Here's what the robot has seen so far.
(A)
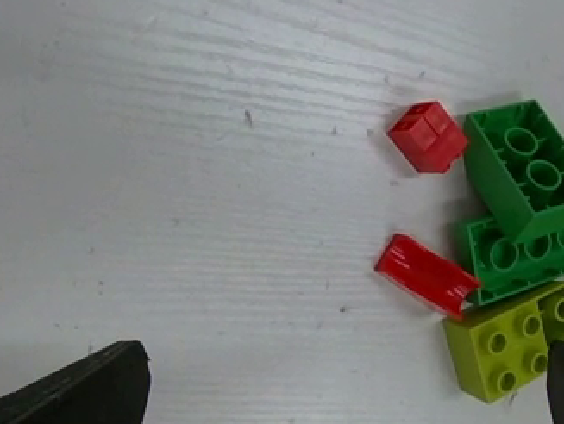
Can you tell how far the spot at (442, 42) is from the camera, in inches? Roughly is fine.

About 10 in.

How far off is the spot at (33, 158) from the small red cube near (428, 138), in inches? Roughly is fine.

About 5 in.

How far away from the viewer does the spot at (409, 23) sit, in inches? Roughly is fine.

About 10 in.

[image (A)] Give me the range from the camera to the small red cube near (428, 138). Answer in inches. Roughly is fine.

About 9 in.

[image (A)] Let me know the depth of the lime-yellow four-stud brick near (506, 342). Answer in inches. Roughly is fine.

About 9 in.

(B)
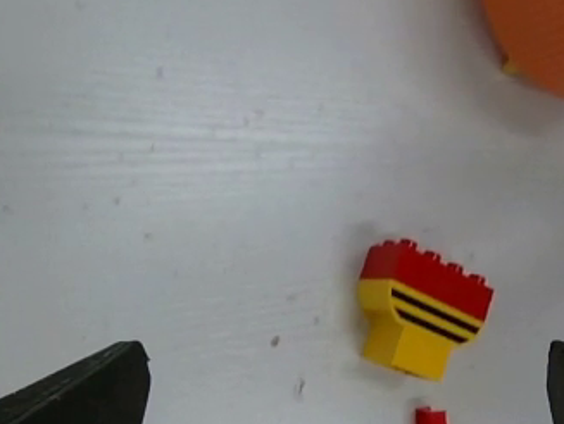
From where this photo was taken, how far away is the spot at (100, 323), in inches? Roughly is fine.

About 12 in.

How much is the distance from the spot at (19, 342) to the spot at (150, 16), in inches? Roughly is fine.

About 6 in.

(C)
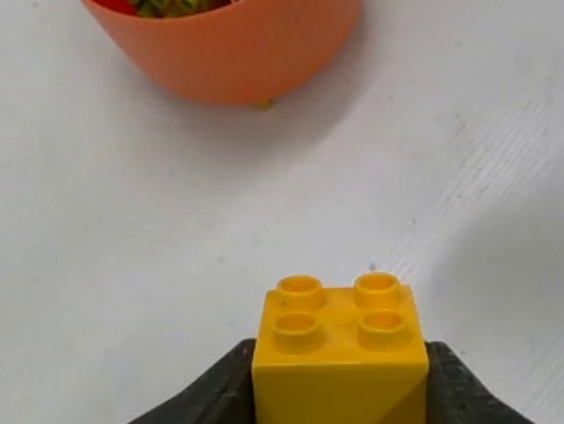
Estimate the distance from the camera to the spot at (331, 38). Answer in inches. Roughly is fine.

About 14 in.

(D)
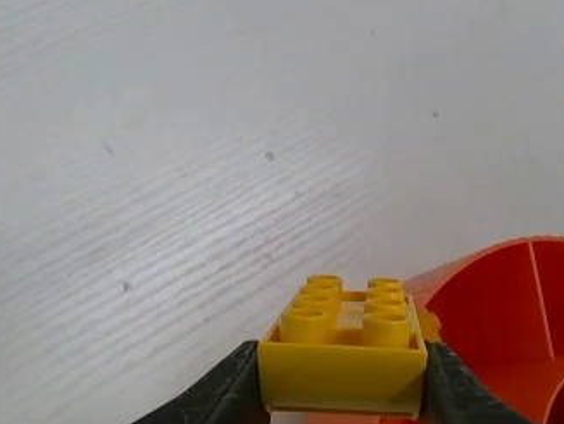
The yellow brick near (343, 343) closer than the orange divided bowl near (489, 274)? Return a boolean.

True

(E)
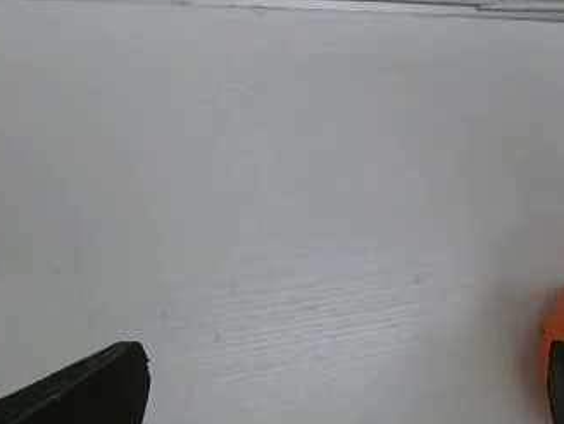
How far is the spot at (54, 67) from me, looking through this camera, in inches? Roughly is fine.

About 18 in.

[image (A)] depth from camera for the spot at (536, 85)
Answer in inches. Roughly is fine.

About 10 in.

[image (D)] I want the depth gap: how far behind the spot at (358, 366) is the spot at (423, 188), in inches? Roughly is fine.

About 8 in.

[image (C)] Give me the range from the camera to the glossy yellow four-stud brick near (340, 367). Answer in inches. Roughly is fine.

About 5 in.

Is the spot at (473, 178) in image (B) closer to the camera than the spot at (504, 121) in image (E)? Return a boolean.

True

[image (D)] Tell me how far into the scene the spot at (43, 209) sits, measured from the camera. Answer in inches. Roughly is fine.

About 11 in.

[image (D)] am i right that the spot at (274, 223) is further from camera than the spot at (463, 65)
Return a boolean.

False

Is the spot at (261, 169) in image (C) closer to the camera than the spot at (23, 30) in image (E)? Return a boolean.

True

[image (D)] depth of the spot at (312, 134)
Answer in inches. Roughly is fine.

About 13 in.

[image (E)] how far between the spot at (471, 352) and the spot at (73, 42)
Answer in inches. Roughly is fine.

About 13 in.

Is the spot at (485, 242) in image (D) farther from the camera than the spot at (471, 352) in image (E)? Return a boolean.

False

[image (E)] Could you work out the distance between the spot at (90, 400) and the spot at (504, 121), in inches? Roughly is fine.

About 18 in.

